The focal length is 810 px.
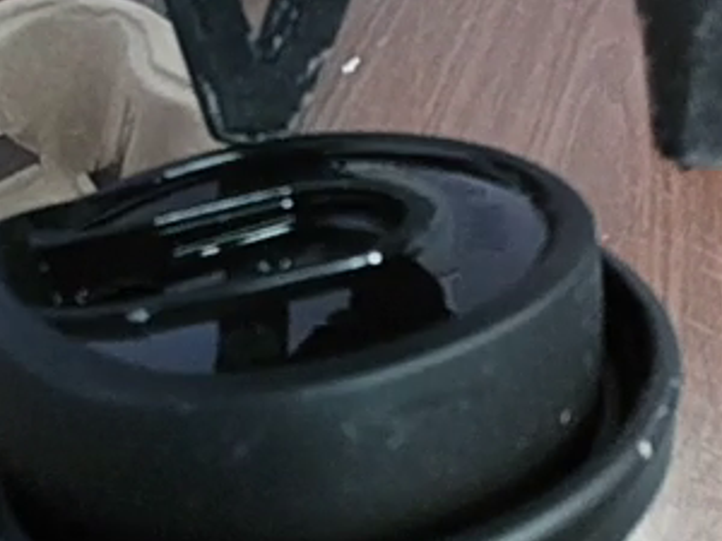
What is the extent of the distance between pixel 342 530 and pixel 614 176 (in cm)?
23.8

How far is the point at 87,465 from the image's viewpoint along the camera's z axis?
0.06m

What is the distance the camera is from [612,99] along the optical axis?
299 mm

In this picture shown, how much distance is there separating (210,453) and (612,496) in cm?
3.3

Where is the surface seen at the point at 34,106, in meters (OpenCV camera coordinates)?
(-0.097, -0.048, 0.224)

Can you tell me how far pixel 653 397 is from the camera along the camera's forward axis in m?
0.07

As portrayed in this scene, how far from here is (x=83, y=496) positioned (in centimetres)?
6.1

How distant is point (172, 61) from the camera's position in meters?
0.21

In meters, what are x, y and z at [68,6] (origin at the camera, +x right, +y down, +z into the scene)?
(-0.085, -0.076, 0.215)

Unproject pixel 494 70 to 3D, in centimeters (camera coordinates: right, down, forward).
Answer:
(5.1, -7.5, 29.7)

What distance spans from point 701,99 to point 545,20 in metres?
0.27

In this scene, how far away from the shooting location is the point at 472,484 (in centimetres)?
6.2

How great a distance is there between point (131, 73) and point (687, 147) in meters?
0.17

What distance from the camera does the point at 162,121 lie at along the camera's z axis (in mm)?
205

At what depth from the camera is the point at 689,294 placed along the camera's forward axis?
0.814 feet

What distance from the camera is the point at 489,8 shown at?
321 mm

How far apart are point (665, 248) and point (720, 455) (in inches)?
2.95
